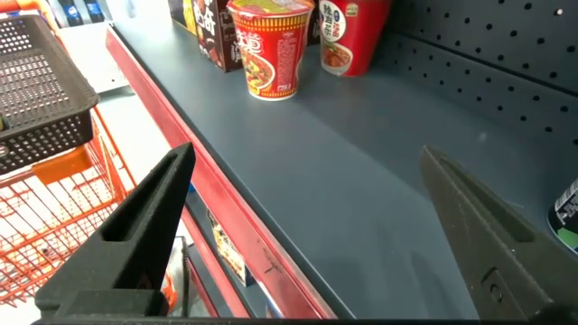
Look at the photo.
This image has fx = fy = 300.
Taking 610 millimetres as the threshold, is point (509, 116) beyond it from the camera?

no

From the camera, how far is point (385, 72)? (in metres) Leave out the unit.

0.451

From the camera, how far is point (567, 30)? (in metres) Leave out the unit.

0.296

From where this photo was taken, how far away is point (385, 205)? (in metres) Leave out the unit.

0.268

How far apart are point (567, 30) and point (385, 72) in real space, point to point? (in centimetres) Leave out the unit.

20.5

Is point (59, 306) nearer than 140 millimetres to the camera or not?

yes

